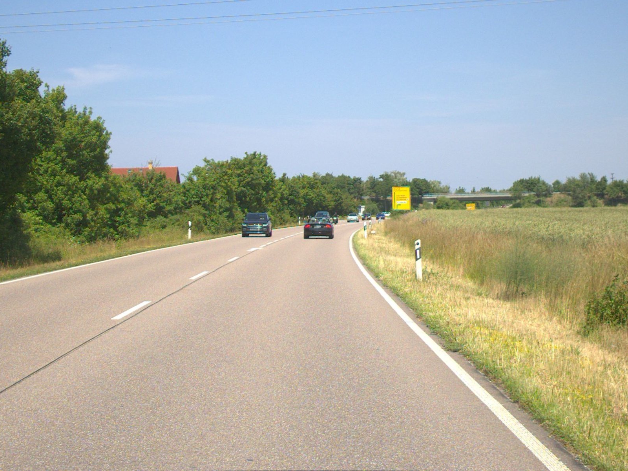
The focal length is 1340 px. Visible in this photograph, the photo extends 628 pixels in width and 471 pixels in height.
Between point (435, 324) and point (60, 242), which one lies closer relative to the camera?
point (435, 324)

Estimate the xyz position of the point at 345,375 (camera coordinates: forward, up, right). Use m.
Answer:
(12.82, -1.32, 0.30)

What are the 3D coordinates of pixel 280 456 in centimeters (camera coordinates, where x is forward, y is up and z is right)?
(842, -138, -21)

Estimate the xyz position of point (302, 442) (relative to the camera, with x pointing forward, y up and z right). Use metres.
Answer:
(9.13, -1.39, -0.08)

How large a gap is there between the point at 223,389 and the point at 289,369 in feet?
5.36

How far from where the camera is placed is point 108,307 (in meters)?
22.0

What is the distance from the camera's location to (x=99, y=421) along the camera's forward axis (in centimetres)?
997

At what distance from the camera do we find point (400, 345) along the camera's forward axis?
15.7m

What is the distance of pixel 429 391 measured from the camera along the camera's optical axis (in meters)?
11.7

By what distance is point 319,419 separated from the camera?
1014 cm

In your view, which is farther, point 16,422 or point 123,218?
point 123,218

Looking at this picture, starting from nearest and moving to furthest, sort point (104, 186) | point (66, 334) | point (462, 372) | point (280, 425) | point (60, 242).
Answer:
point (280, 425) → point (462, 372) → point (66, 334) → point (60, 242) → point (104, 186)

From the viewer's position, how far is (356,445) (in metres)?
8.93

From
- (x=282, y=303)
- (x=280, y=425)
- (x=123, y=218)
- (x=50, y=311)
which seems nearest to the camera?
(x=280, y=425)

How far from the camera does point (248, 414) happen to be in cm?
1027

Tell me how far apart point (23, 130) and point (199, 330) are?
23.5 metres

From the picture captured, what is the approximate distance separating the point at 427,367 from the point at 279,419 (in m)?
3.78

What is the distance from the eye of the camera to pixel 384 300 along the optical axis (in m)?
24.1

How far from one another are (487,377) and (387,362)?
1540mm

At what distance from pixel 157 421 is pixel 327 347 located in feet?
18.8

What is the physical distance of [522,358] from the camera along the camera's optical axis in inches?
543

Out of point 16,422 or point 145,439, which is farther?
point 16,422

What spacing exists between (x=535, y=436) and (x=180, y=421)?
8.53ft
